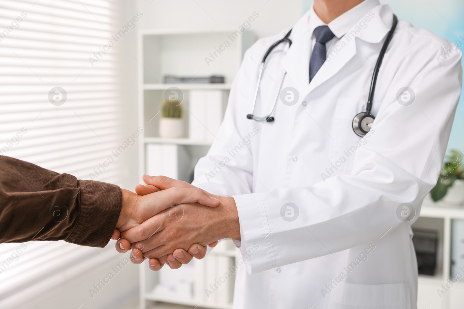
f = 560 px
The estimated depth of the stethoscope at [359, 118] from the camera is 111 centimetres.
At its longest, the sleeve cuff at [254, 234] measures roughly 14 centimetres.
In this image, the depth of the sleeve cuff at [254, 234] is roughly 99 centimetres.
